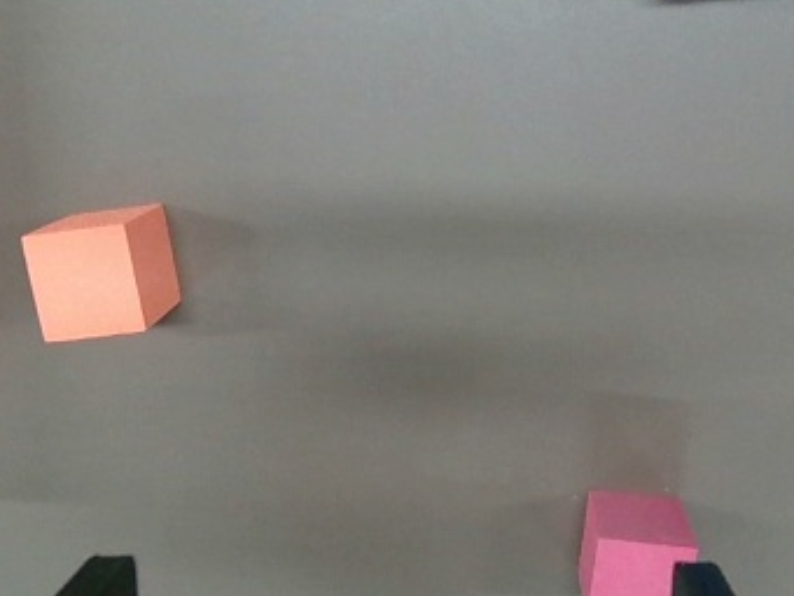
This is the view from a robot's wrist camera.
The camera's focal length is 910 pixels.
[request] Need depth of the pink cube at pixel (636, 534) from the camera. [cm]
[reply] ~53.3 cm
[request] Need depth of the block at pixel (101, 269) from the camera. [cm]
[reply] ~49.5 cm
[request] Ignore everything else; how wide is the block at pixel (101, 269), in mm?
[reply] ~80 mm
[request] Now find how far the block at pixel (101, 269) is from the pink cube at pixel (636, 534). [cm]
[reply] ~34.1 cm
